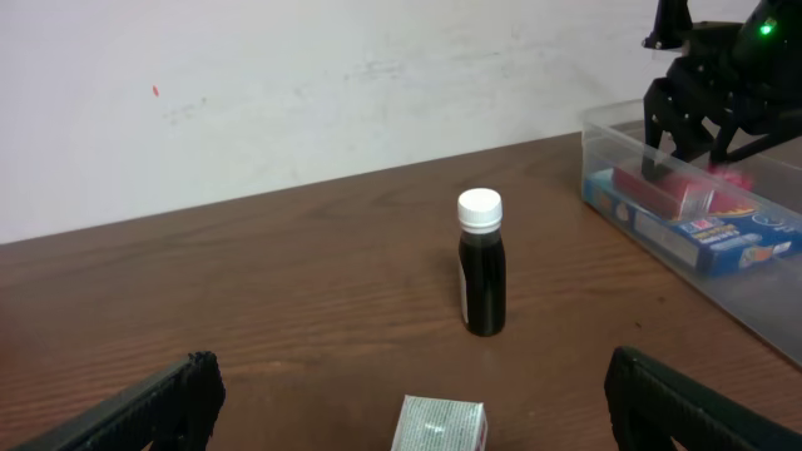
For this frame, decide whether the end effector is aligned with the white cap @ [480, 201] to within 3 centimetres. no
Give the horizontal offset in the image from the fingertips to the blue box @ [722, 243]. Answer in a sentence. Taken left-right from the claw, the blue box @ [722, 243] is located 23.1 centimetres to the right.
If the end effector travels 9.8 centimetres straight along where it's pointed, does it stop short of the blue box @ [722, 243]? yes
